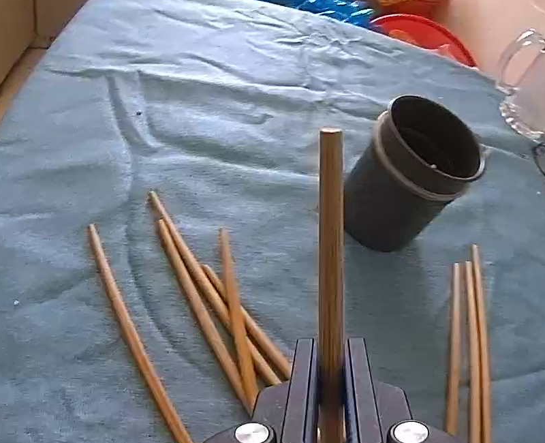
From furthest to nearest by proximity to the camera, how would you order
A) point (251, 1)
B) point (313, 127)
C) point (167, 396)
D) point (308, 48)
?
point (251, 1) → point (308, 48) → point (313, 127) → point (167, 396)

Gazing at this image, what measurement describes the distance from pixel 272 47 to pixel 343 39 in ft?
0.376

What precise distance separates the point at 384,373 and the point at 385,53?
43.5 centimetres

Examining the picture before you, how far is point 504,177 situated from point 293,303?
32.1cm

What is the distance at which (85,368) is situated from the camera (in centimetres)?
21.8

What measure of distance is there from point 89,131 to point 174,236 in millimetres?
128

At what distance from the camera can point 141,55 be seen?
396mm

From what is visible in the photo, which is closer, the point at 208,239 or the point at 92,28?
the point at 208,239

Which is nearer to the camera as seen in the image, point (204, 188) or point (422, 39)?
point (204, 188)

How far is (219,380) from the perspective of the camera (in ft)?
0.775

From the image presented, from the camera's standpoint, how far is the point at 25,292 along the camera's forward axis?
0.764ft

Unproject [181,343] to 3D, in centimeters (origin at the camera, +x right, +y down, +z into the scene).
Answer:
(-5.7, 7.3, 24.4)

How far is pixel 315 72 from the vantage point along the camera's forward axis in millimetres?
450

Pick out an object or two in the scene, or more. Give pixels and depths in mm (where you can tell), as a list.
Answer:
- tidy trio [471,333]: 295 mm
- dark cup [413,172]: 255 mm
- glass mug [542,80]
- blue towel [61,196]: 280 mm

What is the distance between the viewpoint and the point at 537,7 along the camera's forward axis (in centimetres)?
72.9

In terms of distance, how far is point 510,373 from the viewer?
285mm

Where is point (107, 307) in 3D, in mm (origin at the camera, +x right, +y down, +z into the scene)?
(-104, 51, 244)

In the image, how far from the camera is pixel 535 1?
0.732 meters
